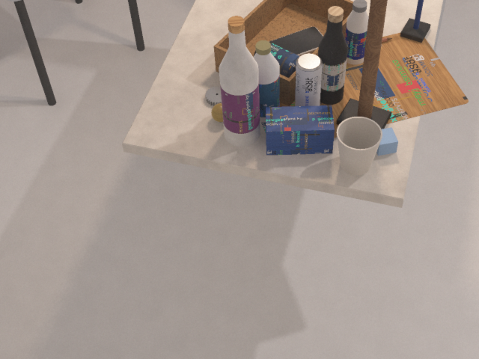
Prompt: I need to know which is nearer the camera, the bottle at pixel 239,88 or the spot at 279,289. Tell me briefly.
Response: The bottle at pixel 239,88, I think.

Prompt: Depth to the can at pixel 307,80, please. Give it in metres. Roughly is fine. Tell me briefly.
Response: The camera is 1.5 meters from the can at pixel 307,80.

Prompt: How much distance lies between the can at pixel 307,80 and the spot at 409,37, point to point? Give it in metres. Roughly is fine. Tell me briefly.
Response: Somewhere around 0.4 meters.

Prompt: In this photo, does the spot at 376,60 lie less than 2 meters from the point the shot was taken from?
Response: yes

